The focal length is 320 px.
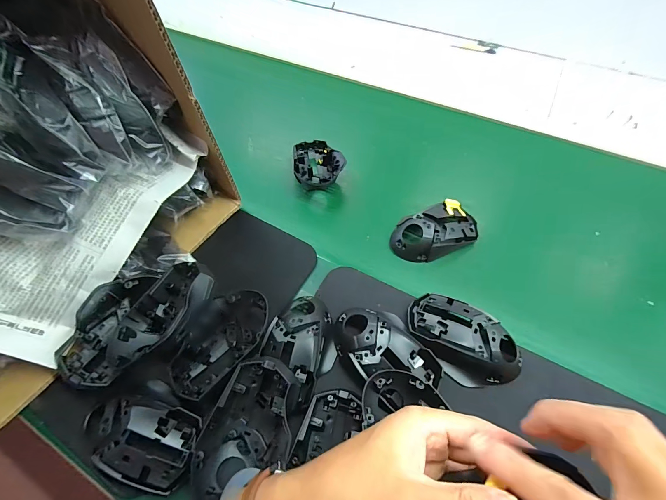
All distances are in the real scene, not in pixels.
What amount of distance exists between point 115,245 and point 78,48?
182 millimetres

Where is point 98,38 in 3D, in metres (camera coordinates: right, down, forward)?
(-0.212, -0.191, 0.288)

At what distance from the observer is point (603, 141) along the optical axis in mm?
543

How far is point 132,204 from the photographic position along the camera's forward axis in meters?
0.33

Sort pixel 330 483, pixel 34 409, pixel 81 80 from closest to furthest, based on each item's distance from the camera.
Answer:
pixel 330 483 → pixel 81 80 → pixel 34 409

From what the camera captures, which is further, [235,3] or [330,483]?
[235,3]

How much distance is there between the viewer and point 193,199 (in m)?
0.39

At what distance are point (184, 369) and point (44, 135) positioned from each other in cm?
25.1

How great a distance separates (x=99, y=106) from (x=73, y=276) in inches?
6.38

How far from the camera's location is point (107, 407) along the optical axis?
0.28m

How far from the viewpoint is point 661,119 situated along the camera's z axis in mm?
555

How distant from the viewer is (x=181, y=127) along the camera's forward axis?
14.34 inches

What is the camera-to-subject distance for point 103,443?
27.1cm

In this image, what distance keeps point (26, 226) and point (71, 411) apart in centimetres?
17.7

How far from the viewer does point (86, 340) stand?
323mm

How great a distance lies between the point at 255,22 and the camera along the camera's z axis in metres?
0.84

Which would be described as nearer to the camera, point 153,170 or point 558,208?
point 153,170

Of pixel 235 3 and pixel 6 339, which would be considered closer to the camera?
pixel 6 339

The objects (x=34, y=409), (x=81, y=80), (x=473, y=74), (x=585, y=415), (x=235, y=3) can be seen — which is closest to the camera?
(x=585, y=415)

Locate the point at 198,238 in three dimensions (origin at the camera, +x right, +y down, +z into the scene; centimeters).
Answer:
(-17.4, -1.5, 41.2)

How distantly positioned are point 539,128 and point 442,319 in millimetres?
456

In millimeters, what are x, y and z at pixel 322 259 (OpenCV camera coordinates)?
(-14, 12, 407)

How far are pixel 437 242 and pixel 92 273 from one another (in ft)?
1.24
